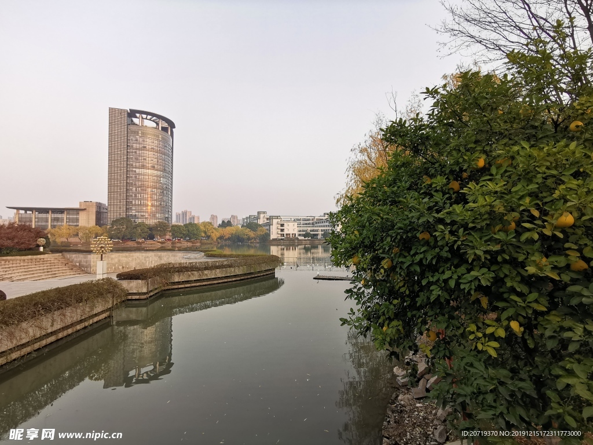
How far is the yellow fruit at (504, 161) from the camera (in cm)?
246.6
